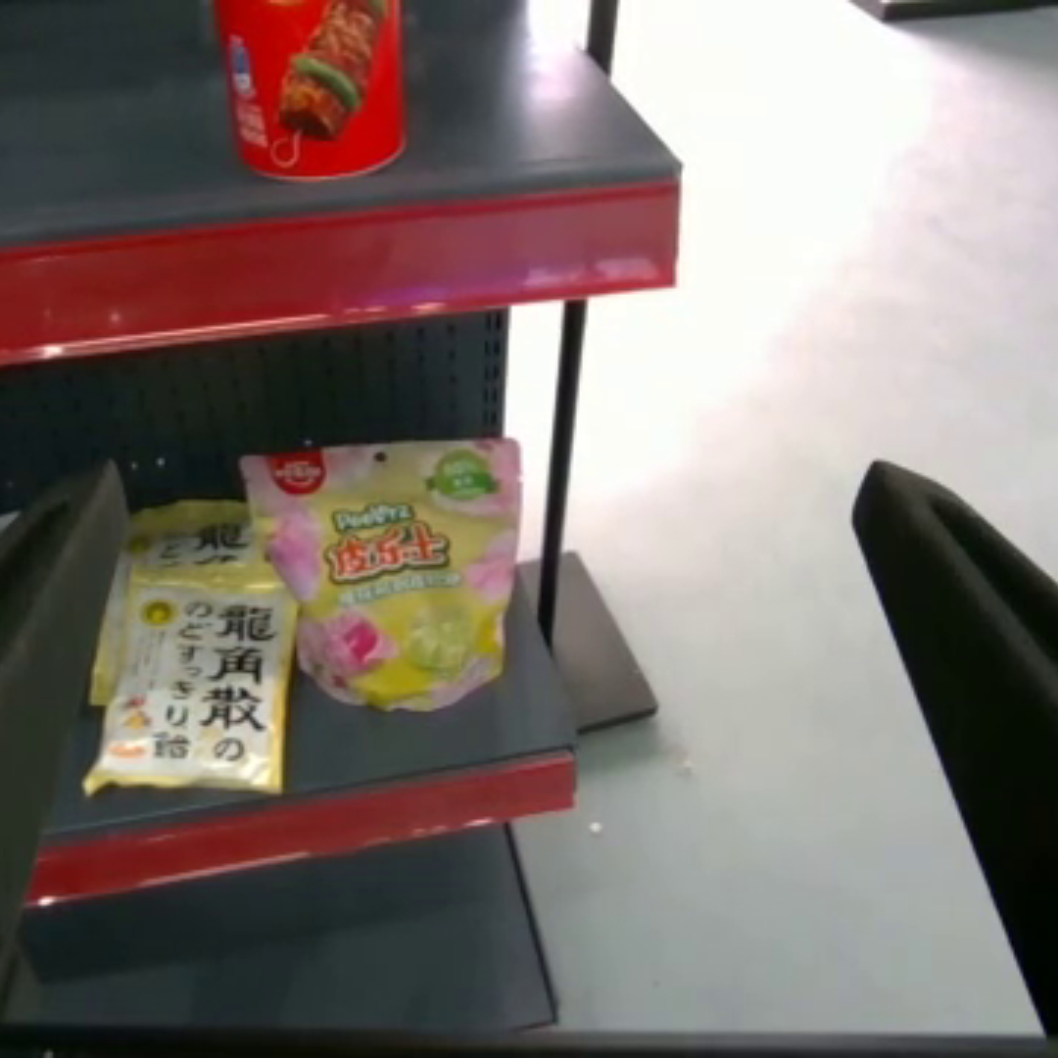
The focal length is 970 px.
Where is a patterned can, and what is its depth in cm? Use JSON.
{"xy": [312, 48], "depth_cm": 33.3}
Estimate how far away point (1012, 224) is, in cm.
233.0
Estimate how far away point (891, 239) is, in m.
2.283
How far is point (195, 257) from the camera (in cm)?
34.9
